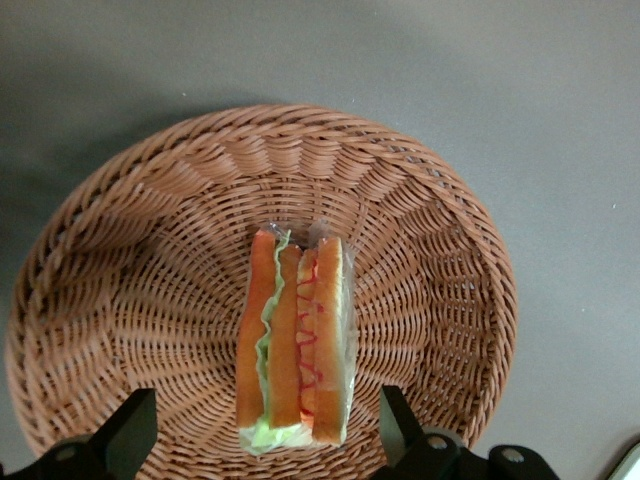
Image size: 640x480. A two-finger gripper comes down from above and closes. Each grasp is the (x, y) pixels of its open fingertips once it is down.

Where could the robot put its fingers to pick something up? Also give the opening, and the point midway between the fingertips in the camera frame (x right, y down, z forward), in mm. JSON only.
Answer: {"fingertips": [[214, 363], [358, 351]], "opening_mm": 76, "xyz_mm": [-18, 59, 204]}

